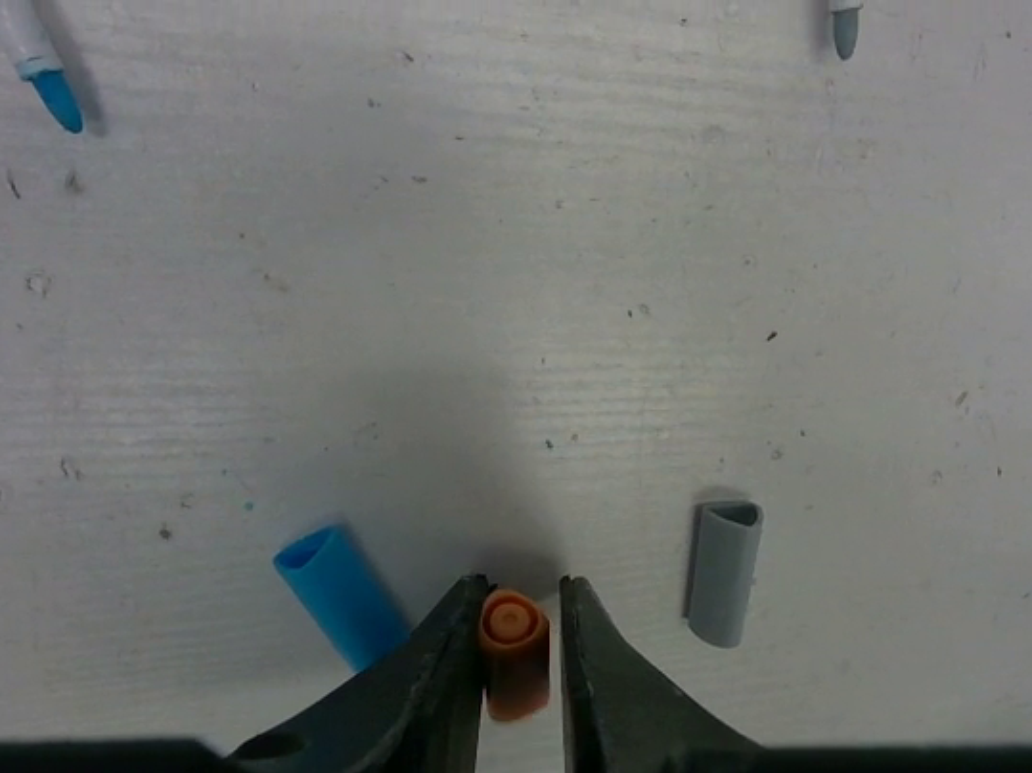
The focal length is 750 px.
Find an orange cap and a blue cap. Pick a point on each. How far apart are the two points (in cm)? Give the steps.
Orange cap: pixel (514, 632), depth ≈ 12.7 cm
Blue cap: pixel (322, 565), depth ≈ 13.5 cm
Offset across the image ≈ 3.7 cm
Depth offset = 13.5 − 12.7 = 0.8 cm
Straight-line distance = √(offset across the image² + depth offset²) = √(3.7² + 0.8²) = 3.8 cm
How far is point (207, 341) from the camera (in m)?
0.12
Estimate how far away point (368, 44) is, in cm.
11.2
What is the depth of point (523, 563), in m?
0.15
